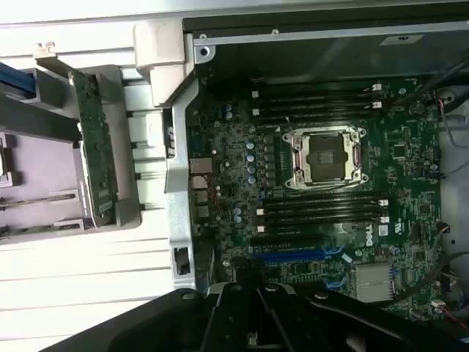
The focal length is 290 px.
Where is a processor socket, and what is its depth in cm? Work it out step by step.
Position in the image: (326, 153)
Edge pixels: (291, 159), (359, 155)
Apparent size = sqrt((359 - 291)^2 + (159 - 155)^2) = 68 px
True size ≈ 8.4 cm
Depth = focal length * true size / apparent size = 290 * 8.4 / 68 = 35.8 cm
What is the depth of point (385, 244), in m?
0.361
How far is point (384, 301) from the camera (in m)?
0.362
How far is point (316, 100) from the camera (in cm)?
34.8
